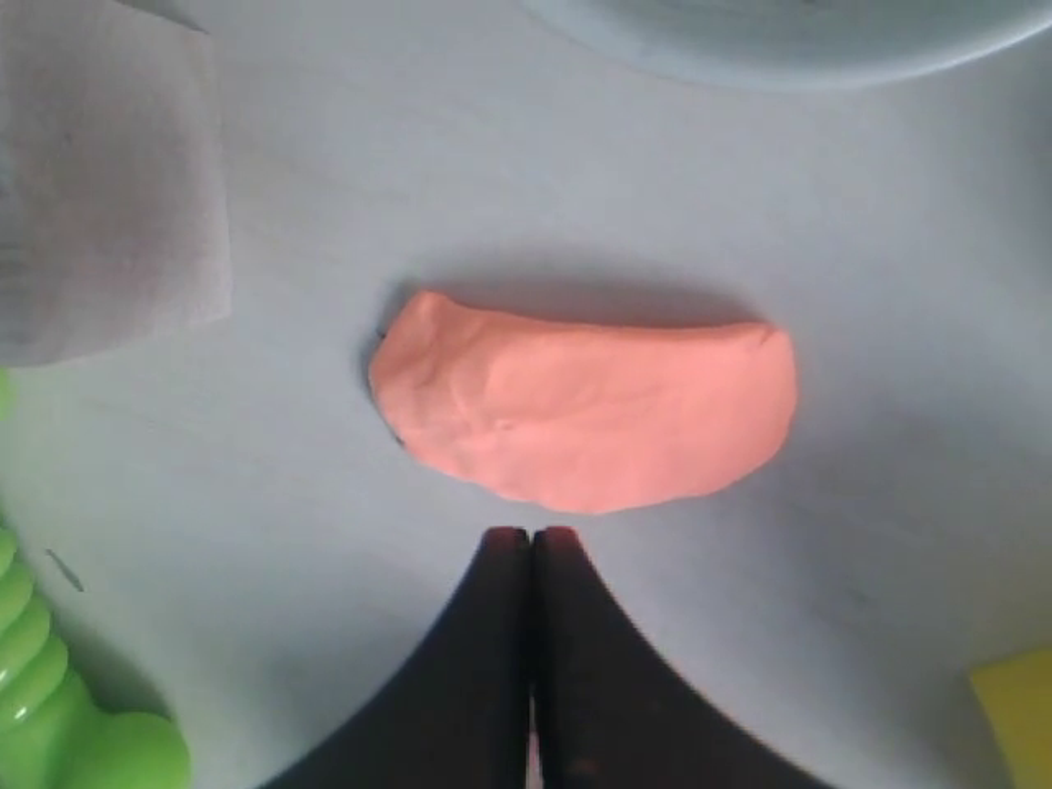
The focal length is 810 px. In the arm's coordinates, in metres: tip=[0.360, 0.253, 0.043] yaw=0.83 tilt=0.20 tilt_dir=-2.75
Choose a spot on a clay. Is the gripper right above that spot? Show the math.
Clay: at (571, 418)
Going straight down, the gripper lands at: (573, 453)
Gap right in the image ≈ -0.001 m
Gap up in the image ≈ 0.009 m
Image right, in the arm's axes = (cos(yaw), sin(yaw)) = (cos(0.83), sin(0.83)) = (0.675, 0.738)
Image up, in the arm's axes = (-sin(yaw), cos(yaw)) = (-0.738, 0.675)
Move = gap right · image right + gap up · image up = -0.001 · (0.675, 0.738) + 0.009 · (-0.738, 0.675) = (-0.007, 0.005) m
New position = tip + move = (0.360, 0.253) + (-0.007, 0.005) = (0.353, 0.258) m
Distance to move = √((-0.007)² + 0.005²) = 0.009 m
Lined up (within 0.02 m)? 0.009 < 0.02, so yes
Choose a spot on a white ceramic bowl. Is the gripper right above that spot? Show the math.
White ceramic bowl: at (779, 45)
Going straight down, the gripper lands at: (573, 453)
Gap right in the image ≈ 0.030 m
Gap up in the image ≈ 0.078 m
Image right, in the arm's axes = (cos(yaw), sin(yaw)) = (cos(0.83), sin(0.83)) = (0.675, 0.738)
Image up, in the arm's axes = (-sin(yaw), cos(yaw)) = (-0.738, 0.675)
Move = gap right · image right + gap up · image up = 0.030 · (0.675, 0.738) + 0.078 · (-0.738, 0.675) = (-0.037, 0.075) m
New position = tip + move = (0.360, 0.253) + (-0.037, 0.075) = (0.323, 0.328) m
Distance to move = √((-0.037)² + 0.075²) = 0.084 m
Lined up (within 0.02 m)? 0.084 ≥ 0.02, so no
